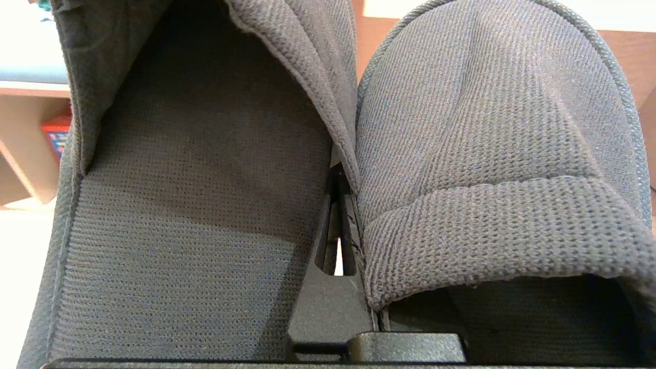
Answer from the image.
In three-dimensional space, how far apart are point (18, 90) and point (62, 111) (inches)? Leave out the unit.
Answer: 8.0
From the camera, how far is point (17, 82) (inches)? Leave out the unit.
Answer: 27.9
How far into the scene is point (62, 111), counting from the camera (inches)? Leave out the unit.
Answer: 35.8
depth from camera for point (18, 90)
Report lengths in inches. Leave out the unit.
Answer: 28.2
